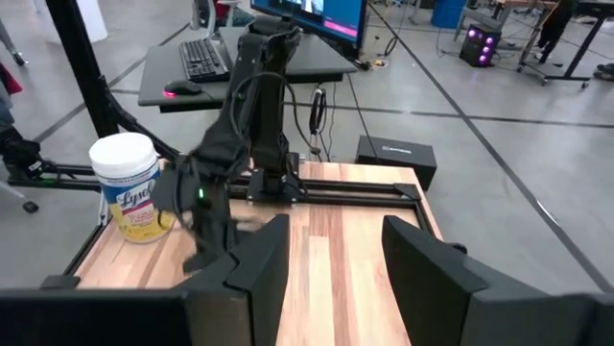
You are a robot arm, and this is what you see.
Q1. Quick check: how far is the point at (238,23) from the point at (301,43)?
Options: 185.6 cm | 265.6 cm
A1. 185.6 cm

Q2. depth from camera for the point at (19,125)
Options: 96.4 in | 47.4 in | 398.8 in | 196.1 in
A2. 96.4 in

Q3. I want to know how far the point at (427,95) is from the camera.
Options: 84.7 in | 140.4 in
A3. 140.4 in

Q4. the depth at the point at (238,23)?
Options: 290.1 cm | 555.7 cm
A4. 290.1 cm

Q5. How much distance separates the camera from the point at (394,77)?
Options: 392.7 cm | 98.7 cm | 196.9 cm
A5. 392.7 cm

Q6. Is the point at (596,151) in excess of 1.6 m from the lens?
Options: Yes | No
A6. Yes

